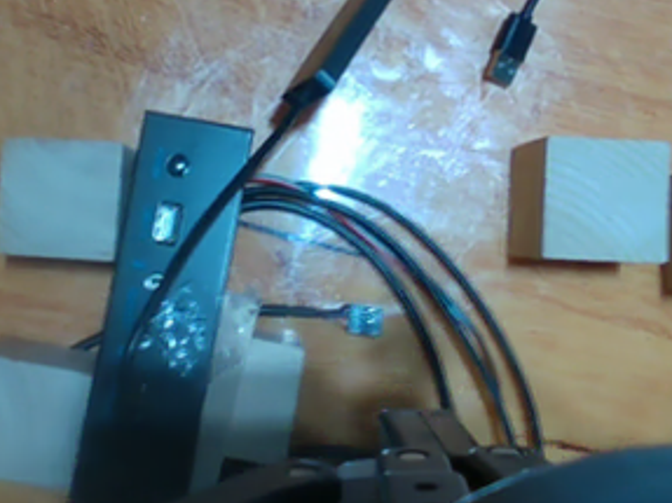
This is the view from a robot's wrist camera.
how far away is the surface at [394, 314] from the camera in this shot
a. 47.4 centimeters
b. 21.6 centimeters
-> a
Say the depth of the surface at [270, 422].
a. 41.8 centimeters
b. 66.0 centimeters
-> a
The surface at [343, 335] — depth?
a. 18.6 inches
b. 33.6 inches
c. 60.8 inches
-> a
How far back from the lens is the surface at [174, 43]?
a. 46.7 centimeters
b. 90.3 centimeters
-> a
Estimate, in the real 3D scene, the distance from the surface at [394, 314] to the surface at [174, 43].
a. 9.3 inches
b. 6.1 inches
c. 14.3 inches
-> b
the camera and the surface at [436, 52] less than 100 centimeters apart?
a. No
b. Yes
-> b
